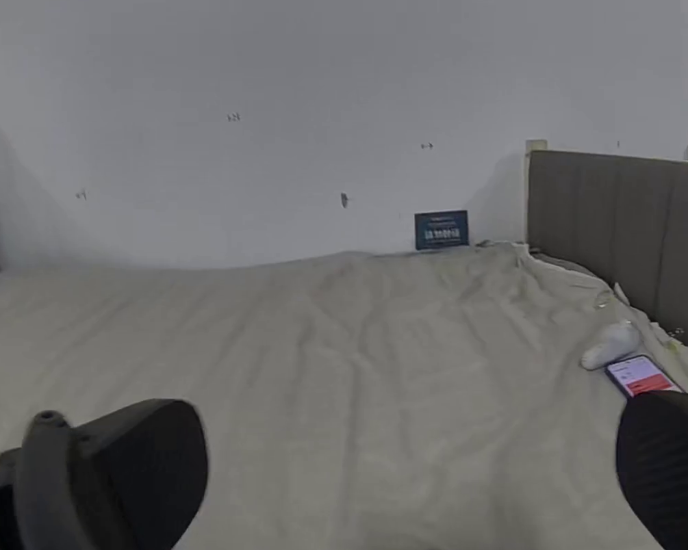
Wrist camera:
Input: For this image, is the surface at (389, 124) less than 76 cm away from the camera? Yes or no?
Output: no
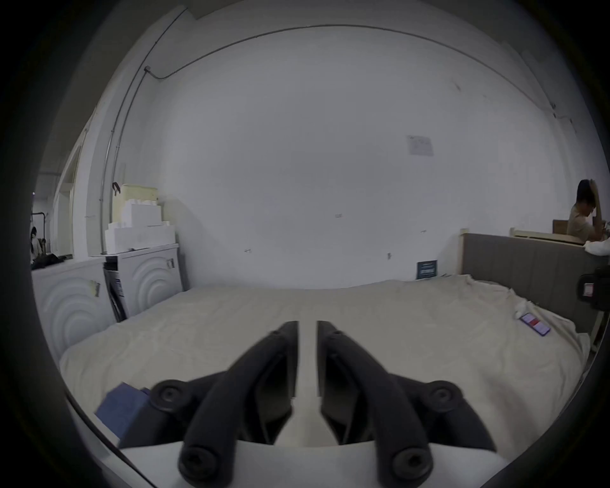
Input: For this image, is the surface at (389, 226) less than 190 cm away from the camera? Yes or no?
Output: yes
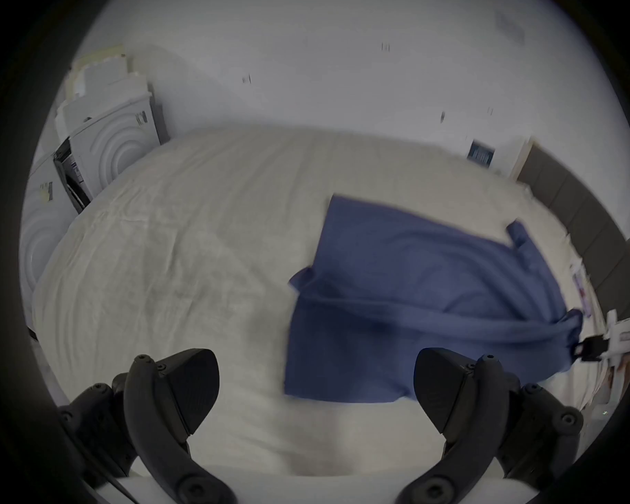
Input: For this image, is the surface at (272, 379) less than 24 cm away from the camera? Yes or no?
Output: yes
